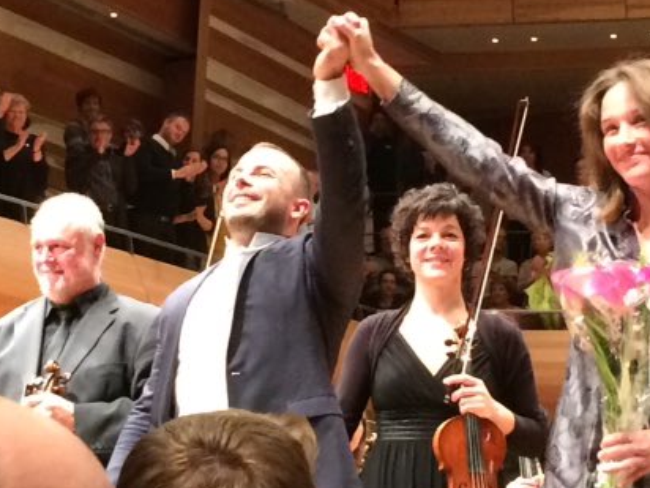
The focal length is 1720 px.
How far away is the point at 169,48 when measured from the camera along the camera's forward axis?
48.0 ft

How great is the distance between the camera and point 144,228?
11875 mm

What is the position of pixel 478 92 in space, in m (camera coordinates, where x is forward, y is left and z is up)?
(16.80, -1.51, 1.49)

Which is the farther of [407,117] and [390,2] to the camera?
[390,2]

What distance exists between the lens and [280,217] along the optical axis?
368 cm

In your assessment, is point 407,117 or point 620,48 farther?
point 620,48

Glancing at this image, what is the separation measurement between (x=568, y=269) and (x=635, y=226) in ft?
0.68

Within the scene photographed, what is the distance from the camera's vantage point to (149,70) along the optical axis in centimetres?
1470

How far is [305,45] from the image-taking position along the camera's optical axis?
15508 millimetres

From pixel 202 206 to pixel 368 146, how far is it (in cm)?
225

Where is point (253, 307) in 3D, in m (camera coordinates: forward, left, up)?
(3.45, 0.14, -0.13)

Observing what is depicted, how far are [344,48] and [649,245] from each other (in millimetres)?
628

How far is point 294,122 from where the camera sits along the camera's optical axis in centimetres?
1546

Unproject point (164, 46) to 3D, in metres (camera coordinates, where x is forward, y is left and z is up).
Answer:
(14.63, 1.35, 1.67)

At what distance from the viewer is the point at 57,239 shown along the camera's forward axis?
421 centimetres

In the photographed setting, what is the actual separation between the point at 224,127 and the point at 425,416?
10.5m

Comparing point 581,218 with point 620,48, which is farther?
point 620,48

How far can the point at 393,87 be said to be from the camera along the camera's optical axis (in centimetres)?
299

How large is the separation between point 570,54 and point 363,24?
517 inches

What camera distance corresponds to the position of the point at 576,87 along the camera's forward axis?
1619 cm

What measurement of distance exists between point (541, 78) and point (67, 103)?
4781mm

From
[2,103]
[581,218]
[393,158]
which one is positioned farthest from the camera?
[393,158]

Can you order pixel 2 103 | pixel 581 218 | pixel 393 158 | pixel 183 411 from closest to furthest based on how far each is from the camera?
pixel 581 218, pixel 183 411, pixel 2 103, pixel 393 158
